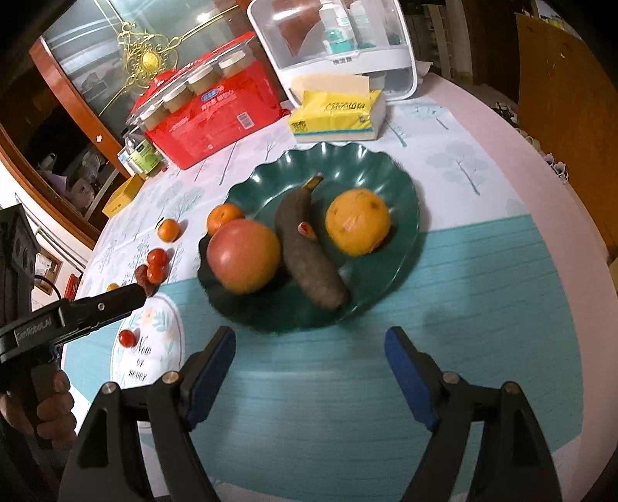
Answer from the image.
point (x=387, y=231) vs point (x=135, y=217) closest: Point (x=387, y=231).
3D dist point (x=454, y=128) to point (x=407, y=126): 7.3 cm.
point (x=332, y=258) or point (x=407, y=126) in front: Point (x=332, y=258).
